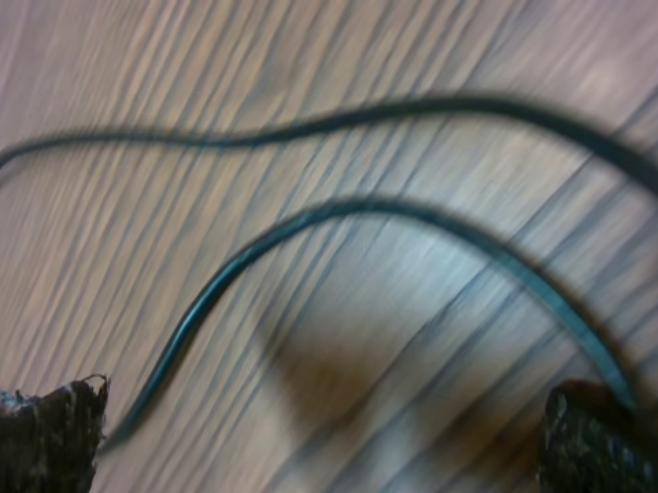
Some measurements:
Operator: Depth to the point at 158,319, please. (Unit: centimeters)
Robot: approx. 15.5 cm
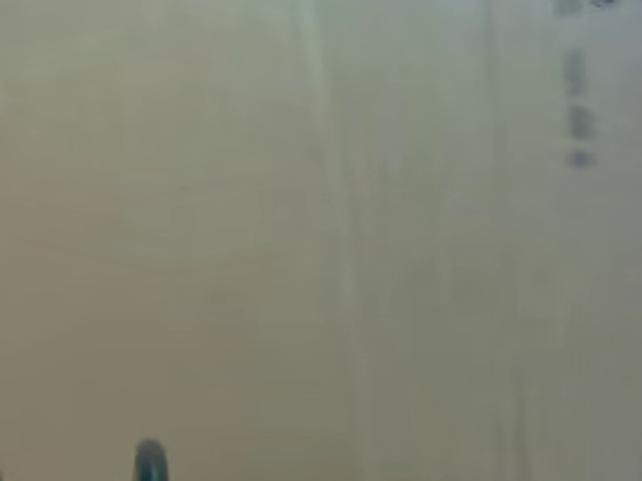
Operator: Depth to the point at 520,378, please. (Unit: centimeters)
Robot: approx. 61.7 cm
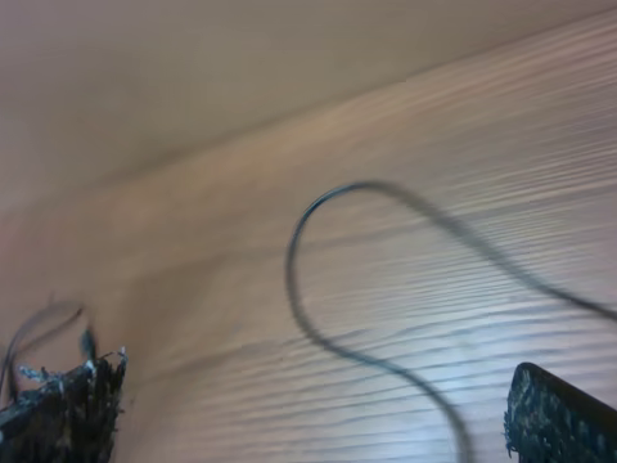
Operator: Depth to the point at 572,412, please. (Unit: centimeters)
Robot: approx. 7.2 cm
